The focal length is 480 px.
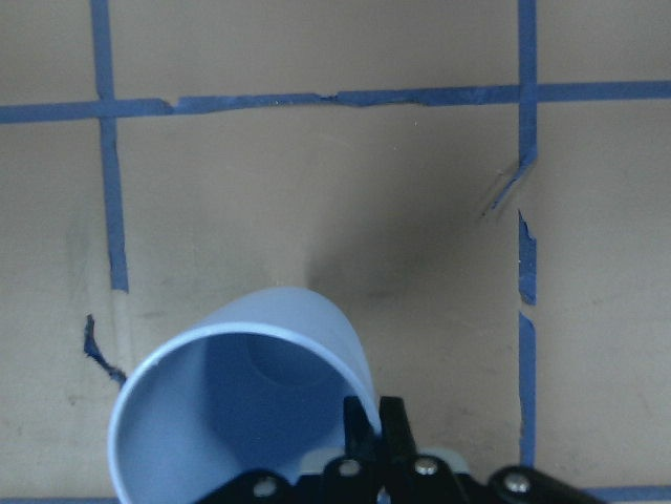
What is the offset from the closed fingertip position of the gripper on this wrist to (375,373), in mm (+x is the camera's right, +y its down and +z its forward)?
(9, 13, 124)

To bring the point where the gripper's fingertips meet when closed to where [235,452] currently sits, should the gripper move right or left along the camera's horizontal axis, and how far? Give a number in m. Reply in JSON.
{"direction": "left", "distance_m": 0.054}

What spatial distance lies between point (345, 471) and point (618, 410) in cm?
24.0

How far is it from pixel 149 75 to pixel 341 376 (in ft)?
0.64

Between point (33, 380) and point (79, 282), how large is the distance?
6.7 cm

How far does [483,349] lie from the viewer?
0.28m

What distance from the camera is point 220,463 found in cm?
18.7

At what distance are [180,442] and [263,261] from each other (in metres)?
0.12

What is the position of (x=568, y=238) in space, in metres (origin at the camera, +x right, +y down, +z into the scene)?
(0.128, -0.005, 0.274)

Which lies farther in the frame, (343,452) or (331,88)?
(331,88)

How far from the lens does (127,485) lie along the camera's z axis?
145 mm

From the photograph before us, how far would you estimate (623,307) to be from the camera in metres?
0.28

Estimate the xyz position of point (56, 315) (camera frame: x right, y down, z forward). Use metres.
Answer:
(-0.168, 0.039, 0.284)

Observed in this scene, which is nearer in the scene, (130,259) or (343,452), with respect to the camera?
(343,452)

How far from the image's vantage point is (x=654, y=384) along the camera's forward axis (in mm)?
281

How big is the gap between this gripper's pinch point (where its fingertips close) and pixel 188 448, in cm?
7.1

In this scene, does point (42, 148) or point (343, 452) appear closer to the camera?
point (343, 452)

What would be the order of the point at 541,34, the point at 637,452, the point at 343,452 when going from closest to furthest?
the point at 343,452 → the point at 541,34 → the point at 637,452

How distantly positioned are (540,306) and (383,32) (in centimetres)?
17.7

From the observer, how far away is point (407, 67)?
0.875 feet

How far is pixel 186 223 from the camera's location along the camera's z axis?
277mm

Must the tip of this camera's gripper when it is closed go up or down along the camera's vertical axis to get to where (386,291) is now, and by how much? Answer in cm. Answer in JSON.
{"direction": "up", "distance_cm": 3.5}

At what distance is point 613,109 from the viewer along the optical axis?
0.875 feet

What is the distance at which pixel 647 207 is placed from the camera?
272mm

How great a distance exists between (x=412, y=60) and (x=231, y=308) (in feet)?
0.56

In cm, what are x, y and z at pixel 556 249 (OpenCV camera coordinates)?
(12.2, 0.0, 27.5)

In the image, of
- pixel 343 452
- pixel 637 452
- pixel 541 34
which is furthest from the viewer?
pixel 637 452
